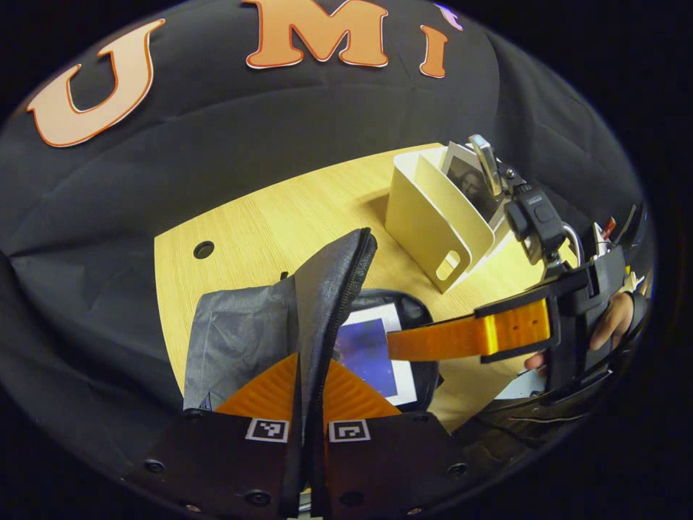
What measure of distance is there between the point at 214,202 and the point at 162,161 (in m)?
0.206

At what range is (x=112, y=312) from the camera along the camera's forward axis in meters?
0.382

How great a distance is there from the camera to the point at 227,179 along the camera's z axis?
482 millimetres

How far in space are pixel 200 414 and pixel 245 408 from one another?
2.1 cm

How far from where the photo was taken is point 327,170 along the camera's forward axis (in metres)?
0.654

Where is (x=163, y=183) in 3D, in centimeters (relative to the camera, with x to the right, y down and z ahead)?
(-39.4, -20.1, 36.6)

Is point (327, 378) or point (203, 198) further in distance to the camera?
point (203, 198)

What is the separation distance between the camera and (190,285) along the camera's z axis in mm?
399

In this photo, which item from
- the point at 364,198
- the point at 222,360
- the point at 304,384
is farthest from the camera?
the point at 364,198

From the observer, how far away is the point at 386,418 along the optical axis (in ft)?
0.223

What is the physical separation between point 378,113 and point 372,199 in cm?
34.1

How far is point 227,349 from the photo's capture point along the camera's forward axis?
0.308 meters

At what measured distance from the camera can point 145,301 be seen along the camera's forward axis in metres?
0.467

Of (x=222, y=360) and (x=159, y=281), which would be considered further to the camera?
(x=159, y=281)

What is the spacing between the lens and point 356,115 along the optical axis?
0.542 metres

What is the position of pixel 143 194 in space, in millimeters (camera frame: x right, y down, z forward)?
(-440, -175, 344)

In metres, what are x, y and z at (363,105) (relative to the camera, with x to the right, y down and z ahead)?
(0.074, -0.500, 0.521)

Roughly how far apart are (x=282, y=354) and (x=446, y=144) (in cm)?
91.0

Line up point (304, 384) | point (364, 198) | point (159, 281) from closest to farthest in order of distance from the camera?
point (304, 384) → point (159, 281) → point (364, 198)

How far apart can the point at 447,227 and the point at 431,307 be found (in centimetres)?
17.6

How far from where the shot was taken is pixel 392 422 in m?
0.065

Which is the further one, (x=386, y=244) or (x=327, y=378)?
(x=386, y=244)

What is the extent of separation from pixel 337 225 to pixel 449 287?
0.286 metres
